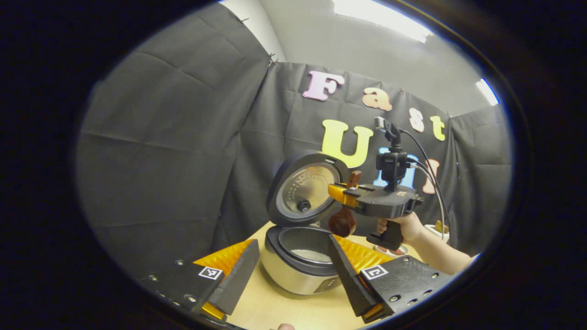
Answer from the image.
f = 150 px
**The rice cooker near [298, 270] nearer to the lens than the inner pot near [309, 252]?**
Yes

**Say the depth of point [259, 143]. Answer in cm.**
87.2

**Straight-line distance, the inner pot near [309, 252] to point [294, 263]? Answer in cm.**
19.4

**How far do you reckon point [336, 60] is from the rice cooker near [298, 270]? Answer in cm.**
284.1

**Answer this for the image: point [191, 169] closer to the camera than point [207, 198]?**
Yes

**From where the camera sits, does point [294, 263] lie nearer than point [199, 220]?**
Yes

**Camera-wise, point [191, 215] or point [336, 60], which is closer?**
point [191, 215]

